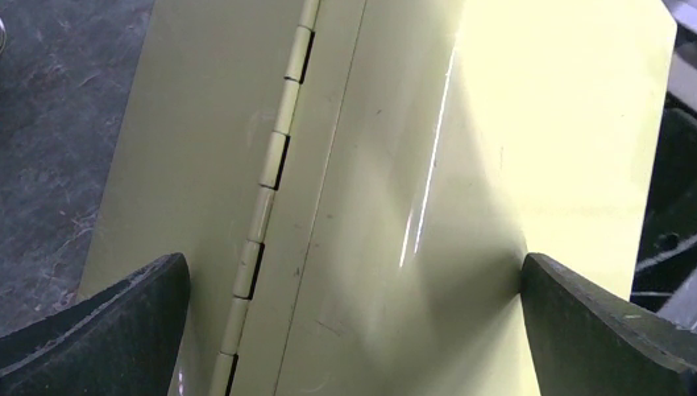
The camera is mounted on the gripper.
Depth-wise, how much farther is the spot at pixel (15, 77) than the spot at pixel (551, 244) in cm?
10 cm
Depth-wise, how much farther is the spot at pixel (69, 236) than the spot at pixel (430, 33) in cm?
15 cm
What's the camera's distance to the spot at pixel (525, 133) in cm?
14 cm
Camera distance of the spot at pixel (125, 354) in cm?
11 cm
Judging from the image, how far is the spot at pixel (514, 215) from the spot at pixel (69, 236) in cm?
21 cm
